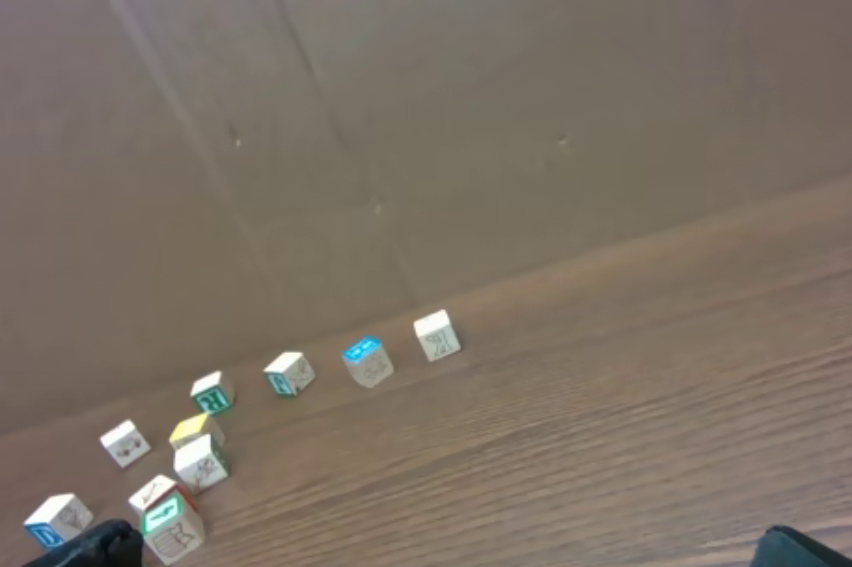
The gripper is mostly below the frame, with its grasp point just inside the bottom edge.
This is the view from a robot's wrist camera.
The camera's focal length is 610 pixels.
**Question:** Please estimate the fingertips' distance from the green-bordered cube near (172,523).
A. 38.3 centimeters
B. 66.6 centimeters
C. 22.0 centimeters
D. 115.8 centimeters
**Answer:** A.

